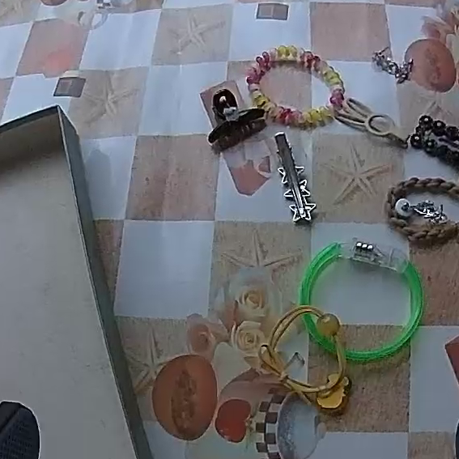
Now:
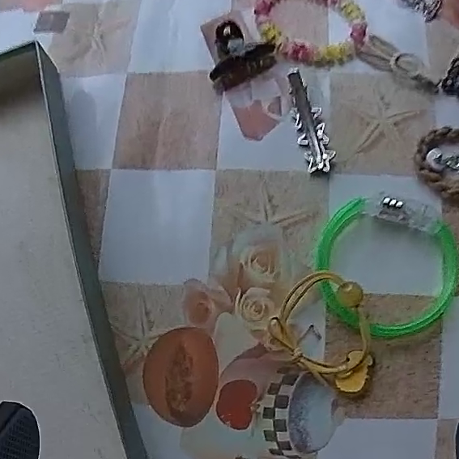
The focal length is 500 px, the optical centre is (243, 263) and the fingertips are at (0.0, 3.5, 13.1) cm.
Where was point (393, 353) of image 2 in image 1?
[367, 375]
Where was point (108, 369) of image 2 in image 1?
[122, 389]
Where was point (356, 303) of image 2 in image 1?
[333, 332]
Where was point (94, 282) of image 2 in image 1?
[110, 316]
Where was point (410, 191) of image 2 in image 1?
[380, 236]
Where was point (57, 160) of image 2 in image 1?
[78, 212]
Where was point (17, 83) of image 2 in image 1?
[41, 143]
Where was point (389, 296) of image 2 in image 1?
[364, 326]
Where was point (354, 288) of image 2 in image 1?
[331, 319]
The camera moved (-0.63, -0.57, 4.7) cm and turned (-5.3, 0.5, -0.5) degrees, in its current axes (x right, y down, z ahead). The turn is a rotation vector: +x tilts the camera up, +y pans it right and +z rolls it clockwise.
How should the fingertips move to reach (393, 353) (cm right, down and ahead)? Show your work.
In image 1: (367, 375)
Lens distortion: small
Without the rotation = (367, 375) rotated by (5.3, -0.5, 0.5) degrees = (360, 328)
Parallax in x = 360 - 393 = -33 px
Pixels from centre = 360 - 243 = 117 px
Depth = (focal length * move right - pixels from centre * move ahead) / parallax = (500 * (-0.63) - 117 * 4.7) / (-33) = (-315 - 549.9) / (-33) = -864.9 / (-33) = 26.2 cm
Right of the camera ≈ 8.2 cm
Down from the camera ≈ 4.9 cm
Offset = (right, down, depth) - fingertips = (8.2, 4.9, 26.2) - (0.0, 3.5, 13.1) = (8.2, 1.4, 13.1) cm
Is that point where the fingertips would close? no
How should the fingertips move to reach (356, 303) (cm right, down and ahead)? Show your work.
In image 1: (333, 332)
Lens distortion: small
Without the rotation = (333, 332) rotated by (5.3, -0.5, 0.5) degrees = (327, 286)
Parallax in x = 327 - 356 = -29 px
Pixels from centre = 327 - 243 = 84 px
Depth = (focal length * move right - pixels from centre * move ahead) / parallax = (500 * (-0.63) - 84 * 4.7) / (-29) = (-315 - 394.8) / (-29) = -709.8 / (-29) = 24.5 cm
Right of the camera = (x - centre x) * depth / focal length = (356 - 243) * 24.5 / 500 = 5.5 cm
Down from the camera = (y - centre y) * depth / focal length = (303 - 263) * 24.5 / 500 = 2.0 cm
Offset = (right, down, depth) - fingertips = (5.5, 2.0, 24.5) - (0.0, 3.5, 13.1) = (5.5, -1.5, 11.4) cm
Is that point where the fingertips would close? no
